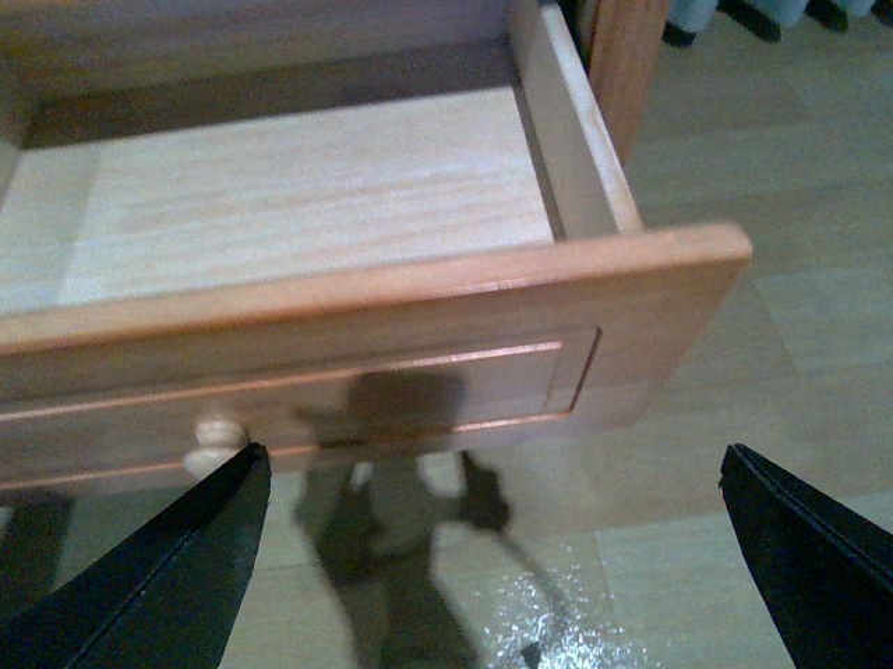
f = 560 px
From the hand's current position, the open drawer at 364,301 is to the left.
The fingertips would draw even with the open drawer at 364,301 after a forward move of 2.7 in.
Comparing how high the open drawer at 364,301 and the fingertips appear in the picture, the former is higher.
